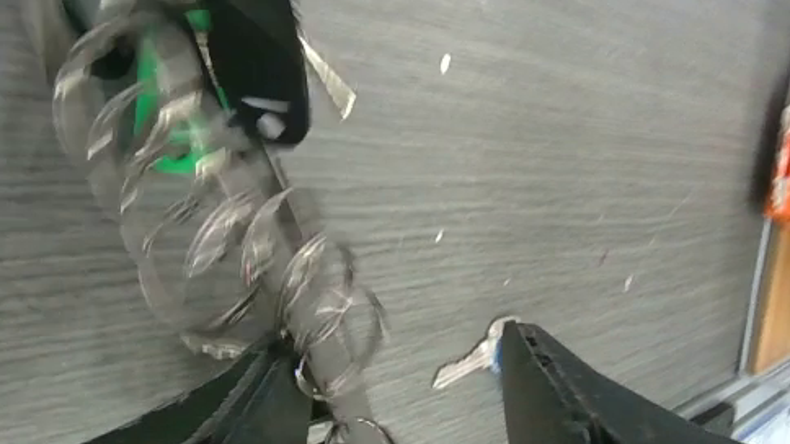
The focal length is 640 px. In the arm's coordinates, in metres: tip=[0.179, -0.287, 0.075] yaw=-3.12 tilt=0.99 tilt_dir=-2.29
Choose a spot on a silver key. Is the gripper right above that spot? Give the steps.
Silver key: pixel (480, 356)
Spot straight below the gripper: (266, 292)
Offset right in the picture ≈ 0.101 m
Offset up in the picture ≈ -0.046 m
Picture right, in the arm's axes = (cos(yaw), sin(yaw)) = (cos(-3.12), sin(-3.12)) = (-1.000, -0.022)
Picture up, in the arm's axes = (-sin(yaw), cos(yaw)) = (0.022, -1.000)
Move = offset right × picture right + offset up × picture up = 0.101 × (-1.000, -0.022) + (-0.046) × (0.022, -1.000) = (-0.102, 0.044) m
Goal = tip + move = (0.179, -0.287) + (-0.102, 0.044) = (0.077, -0.243) m
Length of the move = √((-0.102)² + 0.044²) = 0.111 m
Lined up (within 0.02 m)? 0.111 ≥ 0.02, so no
